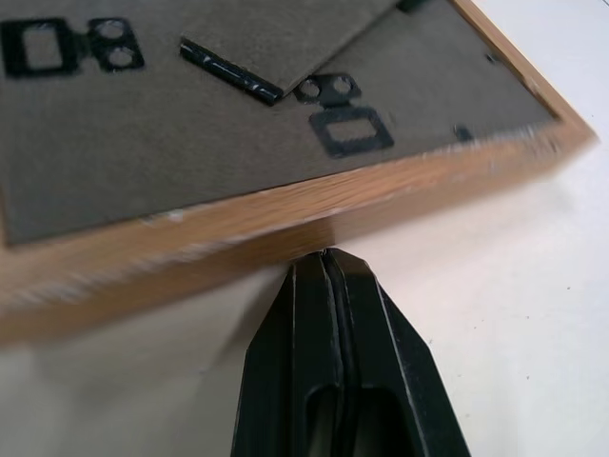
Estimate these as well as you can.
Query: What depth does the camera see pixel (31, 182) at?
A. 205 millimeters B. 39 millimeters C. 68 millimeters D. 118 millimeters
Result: C.
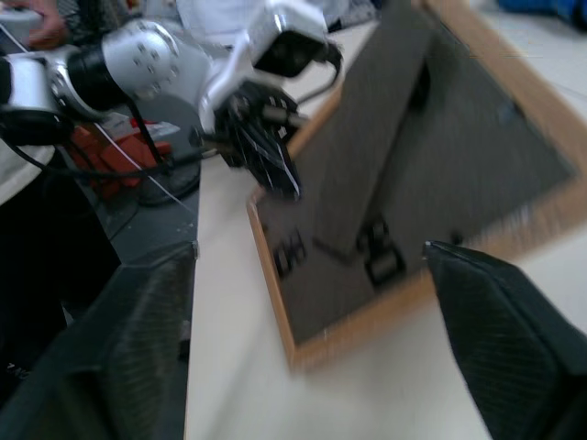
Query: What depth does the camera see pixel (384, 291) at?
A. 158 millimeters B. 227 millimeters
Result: A.
